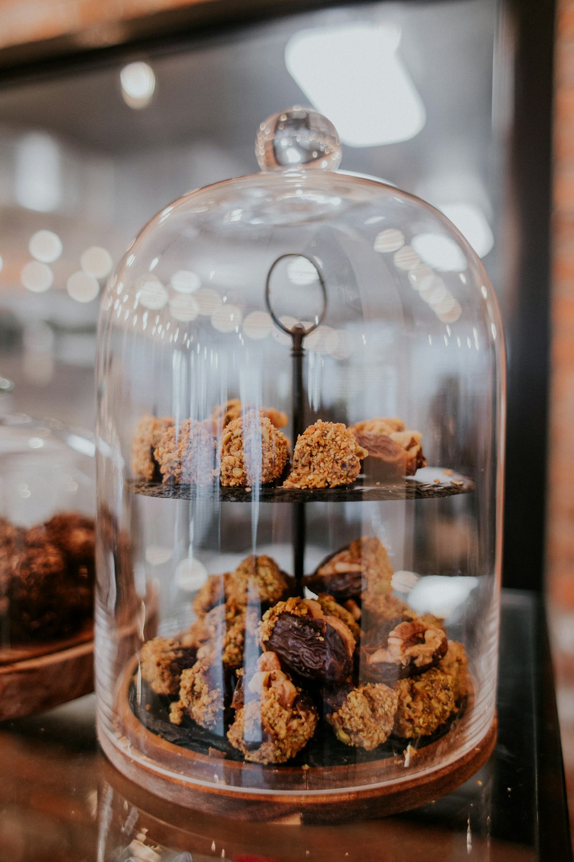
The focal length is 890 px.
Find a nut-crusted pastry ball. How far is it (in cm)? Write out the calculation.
Location: (272, 715)
Edge pixels: (270, 762), (274, 653)
Apparent span = √((274 - 270)² + (762 - 653)²) = 109 px
True span ≈ 5.1 cm
Depth = focal length × true span / apparent span = 890 × 5.1 / 109 = 41.6 cm
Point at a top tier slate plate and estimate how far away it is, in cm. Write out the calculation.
Location: (341, 493)
Edge pixels: (129, 488), (472, 485)
Apparent span = √((472 - 129)² + (488 - 485)²) = 343 px
True span ≈ 16.8 cm
Depth = focal length × true span / apparent span = 890 × 16.8 / 343 = 43.6 cm
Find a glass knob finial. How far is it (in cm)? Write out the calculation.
Location: (298, 141)
Edge pixels: (256, 139), (340, 142)
Apparent span = √((340 - 256)² + (142 - 139)²) = 84 px
True span ≈ 4.7 cm
Depth = focal length × true span / apparent span = 890 × 4.7 / 84 = 49.8 cm
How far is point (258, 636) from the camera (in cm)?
43.2
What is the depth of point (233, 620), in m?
0.44
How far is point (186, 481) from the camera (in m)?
0.44
